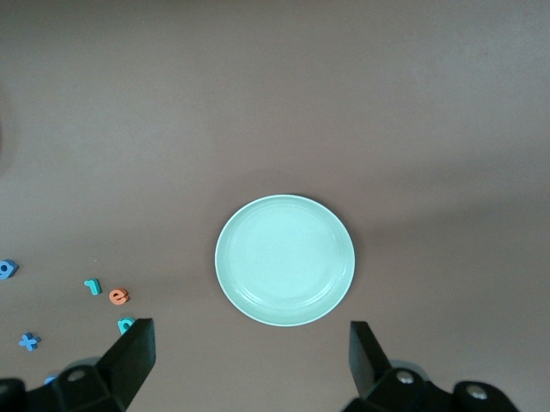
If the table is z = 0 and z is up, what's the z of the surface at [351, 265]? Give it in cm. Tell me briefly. Measured up from the table, the surface at [351, 265] is at 2.0 cm.
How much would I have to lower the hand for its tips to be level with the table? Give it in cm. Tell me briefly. The tool tip's height over the table is 31.8 cm.
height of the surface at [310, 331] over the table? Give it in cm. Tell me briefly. Measured up from the table, the surface at [310, 331] is at 0.0 cm.
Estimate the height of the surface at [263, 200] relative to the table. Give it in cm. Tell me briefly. Measured up from the table, the surface at [263, 200] is at 1.5 cm.
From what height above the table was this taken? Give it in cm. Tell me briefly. The lens's height over the table is 46.5 cm.
